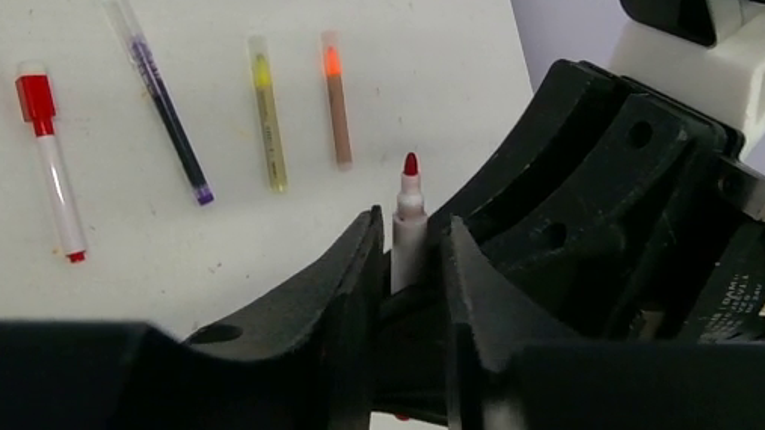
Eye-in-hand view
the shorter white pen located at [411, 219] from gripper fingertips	0.002 meters
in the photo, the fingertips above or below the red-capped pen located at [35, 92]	below
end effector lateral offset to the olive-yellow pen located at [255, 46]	0.136 meters to the left
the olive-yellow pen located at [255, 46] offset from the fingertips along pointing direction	0.269 meters
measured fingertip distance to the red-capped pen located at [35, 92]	0.280 meters
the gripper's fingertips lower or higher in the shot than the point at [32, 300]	higher
